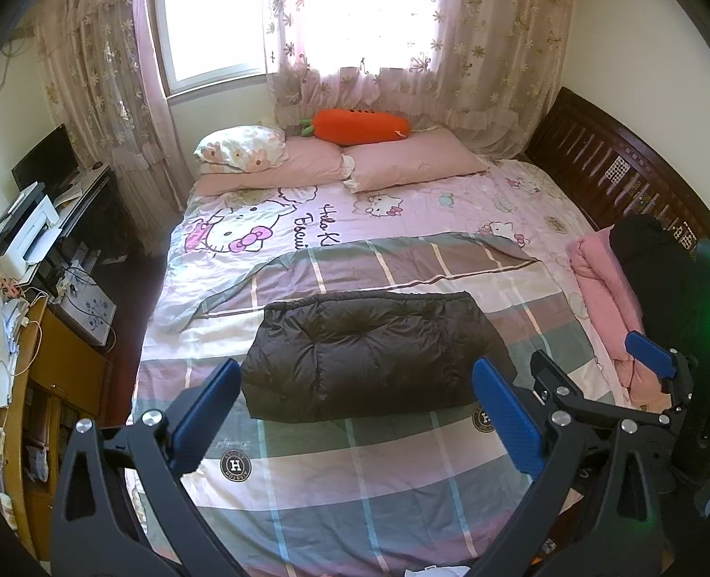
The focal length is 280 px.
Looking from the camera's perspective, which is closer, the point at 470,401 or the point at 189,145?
the point at 470,401

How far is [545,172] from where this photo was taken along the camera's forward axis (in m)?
1.341

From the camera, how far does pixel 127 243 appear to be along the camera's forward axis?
1.407 metres

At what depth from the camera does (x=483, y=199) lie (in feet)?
3.719

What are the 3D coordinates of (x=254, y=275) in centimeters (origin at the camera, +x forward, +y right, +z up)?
(85.6, -31.9, 4.0)

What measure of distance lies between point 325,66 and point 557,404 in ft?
4.732

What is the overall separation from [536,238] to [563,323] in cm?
41.0

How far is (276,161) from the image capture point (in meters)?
1.091

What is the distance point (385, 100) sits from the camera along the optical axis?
121.2cm

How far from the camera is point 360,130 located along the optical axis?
3.965ft

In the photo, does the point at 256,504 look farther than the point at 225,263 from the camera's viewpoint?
No

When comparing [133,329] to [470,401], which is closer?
[470,401]

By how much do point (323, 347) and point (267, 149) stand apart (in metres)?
0.896

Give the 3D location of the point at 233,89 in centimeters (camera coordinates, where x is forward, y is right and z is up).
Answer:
(105.1, -60.9, 99.0)

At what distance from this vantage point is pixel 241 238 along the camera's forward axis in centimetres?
95.4

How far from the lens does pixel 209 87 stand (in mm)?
1006

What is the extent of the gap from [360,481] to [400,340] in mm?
346

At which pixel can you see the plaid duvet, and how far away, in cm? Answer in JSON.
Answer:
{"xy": [356, 483], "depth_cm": 53.2}

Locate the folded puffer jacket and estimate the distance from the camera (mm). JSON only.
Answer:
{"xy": [374, 354], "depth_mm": 575}
